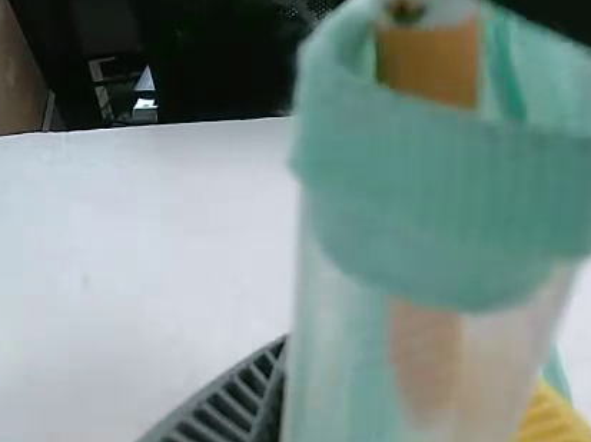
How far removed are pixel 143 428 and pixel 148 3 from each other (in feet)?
1.323

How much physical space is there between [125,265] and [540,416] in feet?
0.955

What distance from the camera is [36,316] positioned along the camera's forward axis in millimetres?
334

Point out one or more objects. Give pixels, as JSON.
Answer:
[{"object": "pouch", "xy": [428, 210]}]

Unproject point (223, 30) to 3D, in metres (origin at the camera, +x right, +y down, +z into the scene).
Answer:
(-0.064, -0.170, 0.588)

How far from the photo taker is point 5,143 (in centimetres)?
46.3

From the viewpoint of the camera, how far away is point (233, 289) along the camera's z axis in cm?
34.3

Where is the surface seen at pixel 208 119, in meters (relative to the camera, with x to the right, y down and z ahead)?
(-0.088, -0.103, 0.663)

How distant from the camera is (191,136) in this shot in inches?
18.29

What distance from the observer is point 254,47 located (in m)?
0.604

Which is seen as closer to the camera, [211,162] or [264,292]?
[264,292]

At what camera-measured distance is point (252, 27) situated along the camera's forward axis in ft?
1.924

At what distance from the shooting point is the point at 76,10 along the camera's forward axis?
4.384ft

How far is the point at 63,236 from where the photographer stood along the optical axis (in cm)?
38.3

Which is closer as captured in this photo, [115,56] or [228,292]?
[228,292]

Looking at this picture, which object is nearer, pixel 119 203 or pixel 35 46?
pixel 119 203

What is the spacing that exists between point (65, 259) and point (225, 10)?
0.973 feet

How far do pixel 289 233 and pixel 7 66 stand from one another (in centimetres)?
91.7
